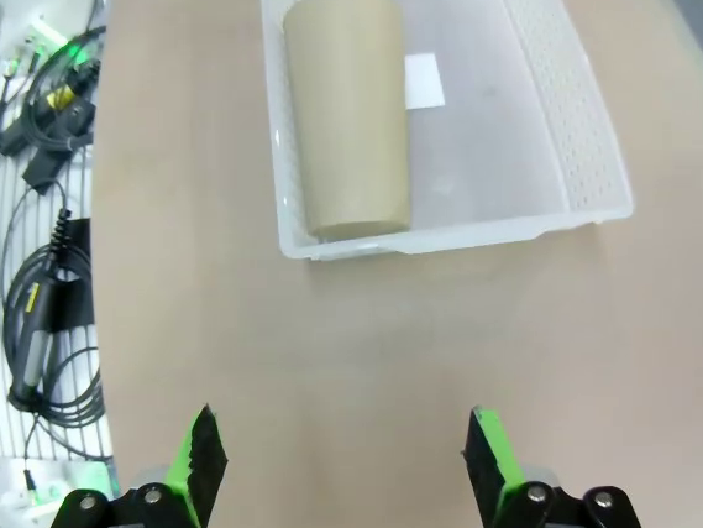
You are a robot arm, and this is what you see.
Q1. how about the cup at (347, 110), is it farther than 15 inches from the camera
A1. nope

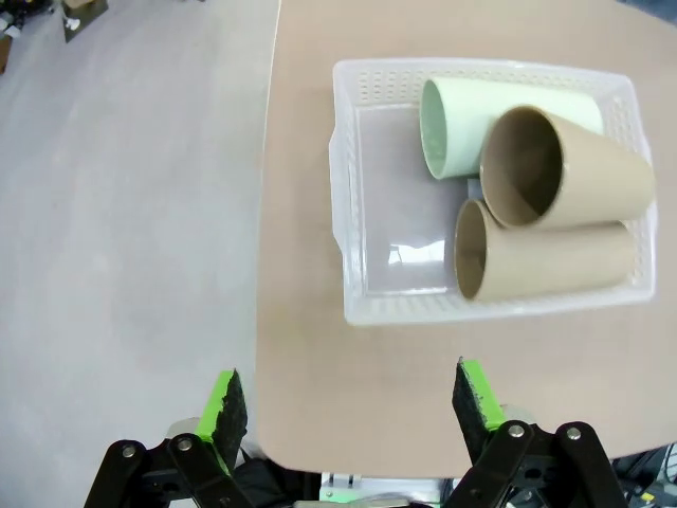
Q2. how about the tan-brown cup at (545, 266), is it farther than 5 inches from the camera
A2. yep

